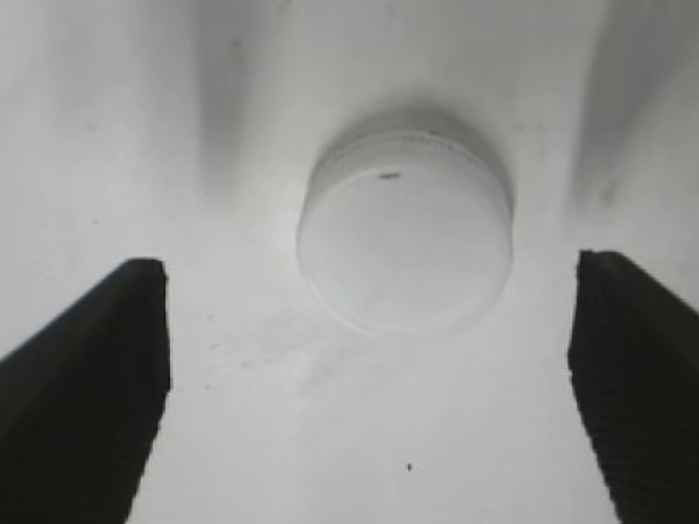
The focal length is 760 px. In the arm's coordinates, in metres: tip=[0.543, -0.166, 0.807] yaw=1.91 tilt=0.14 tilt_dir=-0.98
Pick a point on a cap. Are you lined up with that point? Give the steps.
Cap: at (405, 227)
Where the gripper would land: (384, 246)
Gap right in the image ≈ 0.004 m
Gap up in the image ≈ 0.004 m
Image right, in the arm's axes = (cos(yaw), sin(yaw)) = (cos(1.91), sin(1.91)) = (-0.333, 0.943)
Image up, in the arm's axes = (-sin(yaw), cos(yaw)) = (-0.943, -0.333)
Move = gap right * image right + gap up * image up = 0.004 * (-0.333, 0.943) + 0.004 * (-0.943, -0.333) = (-0.005, 0.002) m
Target = tip + move = (0.543, -0.166) + (-0.005, 0.002) = (0.538, -0.164) m
Length of the move = sqrt((-0.005)^2 + 0.002^2) = 0.005 m
Lined up (within 0.02 m)? 0.005 < 0.02, so yes
